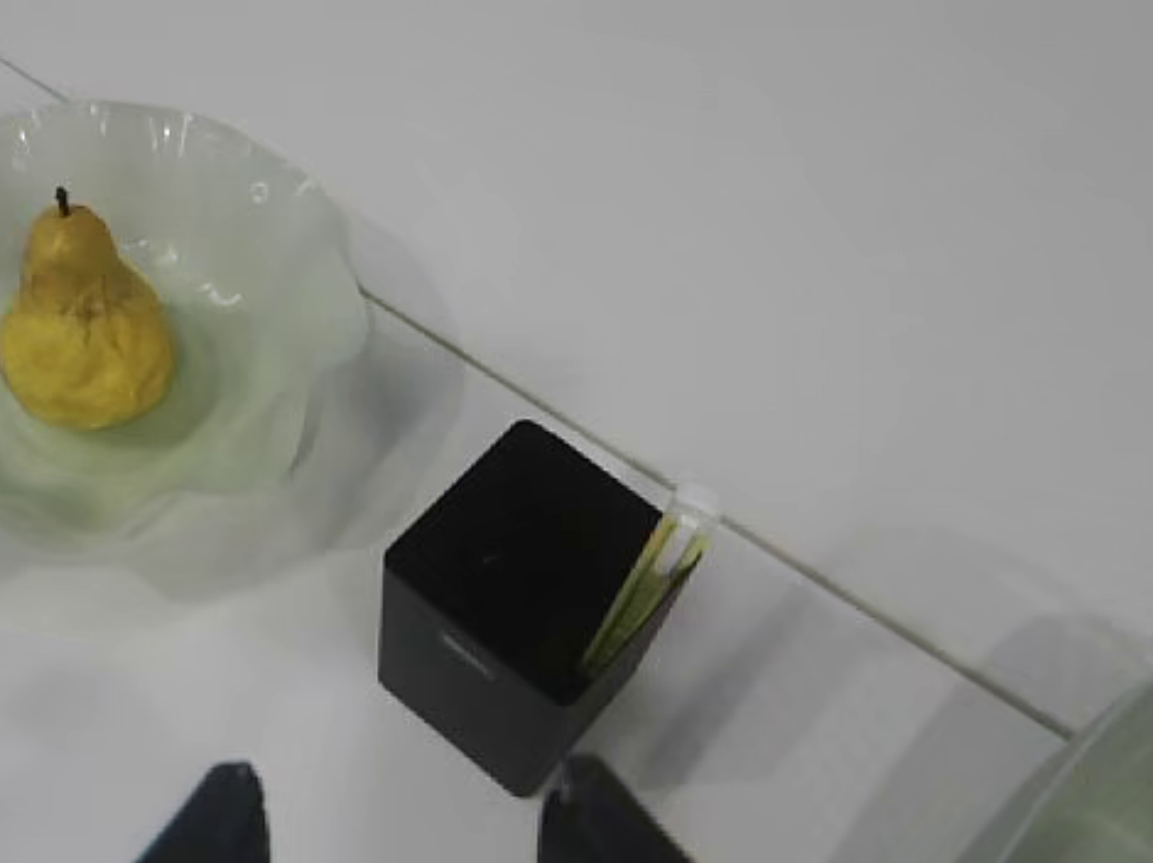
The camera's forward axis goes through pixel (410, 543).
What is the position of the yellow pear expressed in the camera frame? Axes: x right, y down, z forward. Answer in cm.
(-12.3, -7.2, 46.0)
